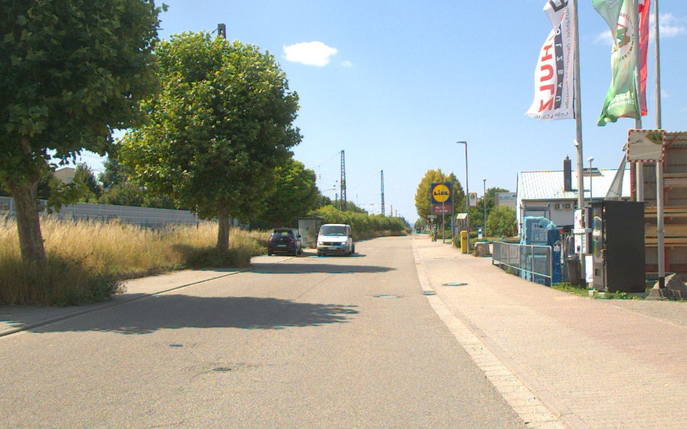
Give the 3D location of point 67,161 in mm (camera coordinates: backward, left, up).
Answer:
(-17401, 5842, 1076)

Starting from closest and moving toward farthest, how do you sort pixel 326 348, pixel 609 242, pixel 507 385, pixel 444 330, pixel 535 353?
pixel 507 385, pixel 535 353, pixel 326 348, pixel 444 330, pixel 609 242

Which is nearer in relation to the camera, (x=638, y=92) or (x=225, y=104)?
(x=638, y=92)

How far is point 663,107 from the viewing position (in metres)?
19.2

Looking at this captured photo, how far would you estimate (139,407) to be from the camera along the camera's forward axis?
7.14 m

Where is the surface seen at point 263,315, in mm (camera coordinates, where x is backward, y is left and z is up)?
(-15308, 1527, -1838)

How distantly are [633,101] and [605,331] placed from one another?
7.90 m

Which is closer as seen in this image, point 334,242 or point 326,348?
point 326,348

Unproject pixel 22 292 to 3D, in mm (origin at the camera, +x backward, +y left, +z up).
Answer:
(-16557, 6470, -1505)

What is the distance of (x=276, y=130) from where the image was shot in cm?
3322

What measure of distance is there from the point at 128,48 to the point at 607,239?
11338 millimetres

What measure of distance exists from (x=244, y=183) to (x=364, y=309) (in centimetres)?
1747

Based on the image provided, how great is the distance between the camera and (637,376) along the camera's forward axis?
7916 millimetres

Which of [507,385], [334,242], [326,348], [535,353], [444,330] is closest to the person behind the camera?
[507,385]

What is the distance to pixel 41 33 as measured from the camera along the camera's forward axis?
48.8 feet

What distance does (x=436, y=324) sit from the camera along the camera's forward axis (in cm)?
1362

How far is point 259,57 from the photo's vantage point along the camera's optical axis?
113ft

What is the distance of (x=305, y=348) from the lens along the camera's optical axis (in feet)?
35.3

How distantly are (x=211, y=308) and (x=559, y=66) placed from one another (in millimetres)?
10419

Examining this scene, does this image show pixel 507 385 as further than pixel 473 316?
No

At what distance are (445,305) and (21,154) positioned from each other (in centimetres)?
895

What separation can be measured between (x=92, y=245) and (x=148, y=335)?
13.6 metres

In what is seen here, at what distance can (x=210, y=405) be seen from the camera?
722cm
